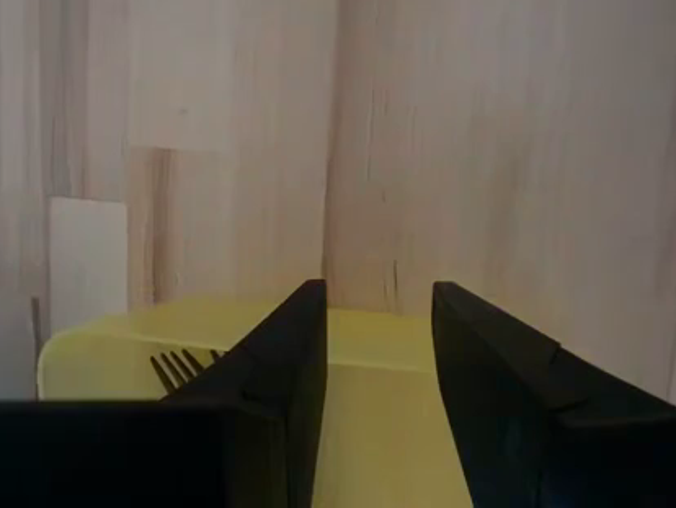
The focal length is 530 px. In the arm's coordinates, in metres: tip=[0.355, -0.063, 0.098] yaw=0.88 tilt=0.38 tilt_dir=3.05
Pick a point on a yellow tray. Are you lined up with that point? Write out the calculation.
Yellow tray: pixel (389, 461)
Spot straight below the gripper: (427, 256)
Offset right in the picture ≈ -0.016 m
Offset up in the picture ≈ -0.090 m
Picture right, in the arm's axes = (cos(yaw), sin(yaw)) = (cos(0.88), sin(0.88)) = (0.637, 0.771)
Picture up, in the arm's axes = (-sin(yaw), cos(yaw)) = (-0.771, 0.637)
Move = offset right × picture right + offset up × picture up = -0.016 × (0.637, 0.771) + (-0.090) × (-0.771, 0.637) = (0.059, -0.070) m
Target = tip + move = (0.355, -0.063) + (0.059, -0.070) = (0.414, -0.133) m
Distance to move = √(0.059² + (-0.070)²) = 0.092 m
Lined up (within 0.02 m)? 0.092 ≥ 0.02, so no
